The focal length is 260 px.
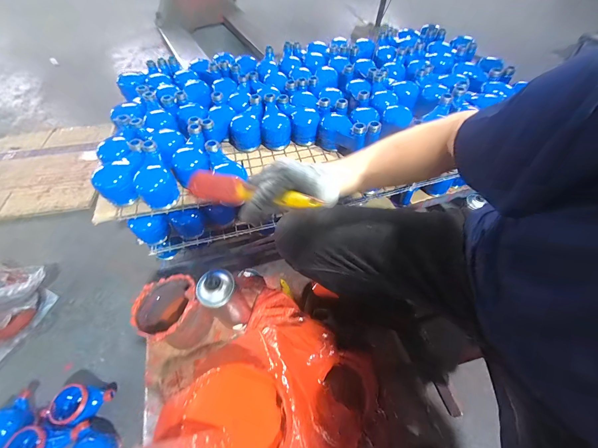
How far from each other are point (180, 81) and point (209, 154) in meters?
0.428

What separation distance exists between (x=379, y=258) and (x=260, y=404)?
12.00 inches

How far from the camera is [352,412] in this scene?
1.971 ft

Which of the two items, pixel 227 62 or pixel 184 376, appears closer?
pixel 184 376

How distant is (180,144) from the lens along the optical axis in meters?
0.673

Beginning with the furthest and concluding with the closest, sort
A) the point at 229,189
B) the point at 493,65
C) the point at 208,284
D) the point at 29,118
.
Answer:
the point at 29,118 → the point at 493,65 → the point at 208,284 → the point at 229,189

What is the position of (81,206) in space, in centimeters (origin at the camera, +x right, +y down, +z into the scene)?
(-89.7, -7.3, 108.2)

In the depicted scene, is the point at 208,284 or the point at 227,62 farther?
the point at 227,62

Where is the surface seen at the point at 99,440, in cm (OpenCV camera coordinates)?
(-46.2, 50.4, 61.0)

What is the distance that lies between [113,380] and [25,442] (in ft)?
0.601

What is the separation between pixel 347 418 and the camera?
0.584 metres

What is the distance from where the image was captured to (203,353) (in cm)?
52.4

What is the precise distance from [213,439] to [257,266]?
1.776 feet

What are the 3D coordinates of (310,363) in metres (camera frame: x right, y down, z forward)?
(0.027, 0.325, 0.609)

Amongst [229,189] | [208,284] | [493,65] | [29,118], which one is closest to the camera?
[229,189]

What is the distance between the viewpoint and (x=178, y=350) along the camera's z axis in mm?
534

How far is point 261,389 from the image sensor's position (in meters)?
0.417

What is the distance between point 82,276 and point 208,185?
35.18 inches

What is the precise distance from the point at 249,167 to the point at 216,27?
212.2 cm

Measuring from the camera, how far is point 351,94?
827 millimetres

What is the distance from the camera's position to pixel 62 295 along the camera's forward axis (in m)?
0.875

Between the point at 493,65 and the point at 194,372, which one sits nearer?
the point at 194,372

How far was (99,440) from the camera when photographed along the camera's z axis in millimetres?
610
